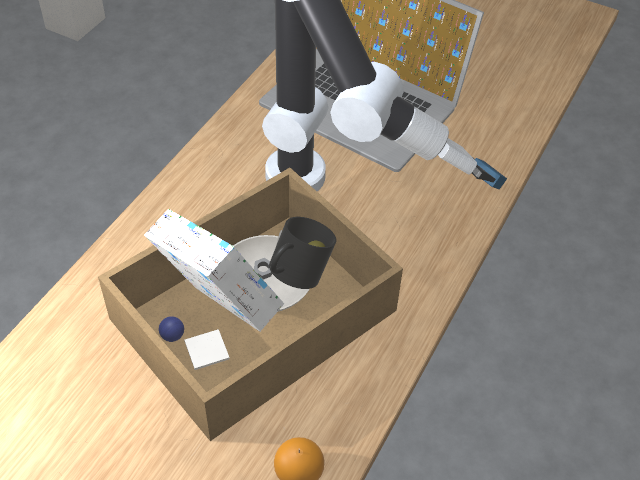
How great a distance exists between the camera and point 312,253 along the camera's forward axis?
4.788 ft

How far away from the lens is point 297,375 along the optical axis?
1.458 meters

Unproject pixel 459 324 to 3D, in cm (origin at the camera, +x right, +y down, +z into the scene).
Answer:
(37.9, 23.0, 241.8)

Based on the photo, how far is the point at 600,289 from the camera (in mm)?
2507

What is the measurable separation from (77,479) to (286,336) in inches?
16.01

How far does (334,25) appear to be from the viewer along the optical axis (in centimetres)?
139.0

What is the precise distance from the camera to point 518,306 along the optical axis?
8.077 ft

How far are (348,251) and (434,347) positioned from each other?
0.224 meters

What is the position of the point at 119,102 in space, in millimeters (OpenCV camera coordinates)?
(-669, -458, 2965)

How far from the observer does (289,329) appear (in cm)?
153.0

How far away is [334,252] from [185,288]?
0.903 ft

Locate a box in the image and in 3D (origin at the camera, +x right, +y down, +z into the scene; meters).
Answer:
[215, 269], at (-0.154, 0.044, 1.314)

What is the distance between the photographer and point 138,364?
1.482 meters

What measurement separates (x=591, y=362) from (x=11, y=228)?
1677mm

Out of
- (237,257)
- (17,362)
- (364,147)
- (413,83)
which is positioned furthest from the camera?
(413,83)

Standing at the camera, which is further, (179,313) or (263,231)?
(263,231)

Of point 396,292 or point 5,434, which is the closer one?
point 5,434

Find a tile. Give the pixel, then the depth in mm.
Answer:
(206,349), 1493 mm

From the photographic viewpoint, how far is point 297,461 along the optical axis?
130.2 cm
